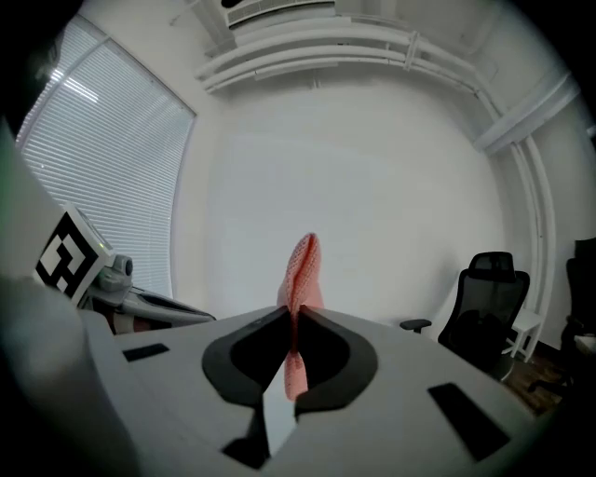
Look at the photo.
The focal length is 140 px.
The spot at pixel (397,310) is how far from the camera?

76.9 cm

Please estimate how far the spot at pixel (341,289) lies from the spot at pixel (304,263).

86.4 cm

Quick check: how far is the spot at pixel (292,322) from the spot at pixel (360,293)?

89.4 cm

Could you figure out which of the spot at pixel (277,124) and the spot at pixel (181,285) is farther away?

the spot at pixel (277,124)

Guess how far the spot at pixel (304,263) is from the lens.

10.6 cm

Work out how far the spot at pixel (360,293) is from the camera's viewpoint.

83.2 cm

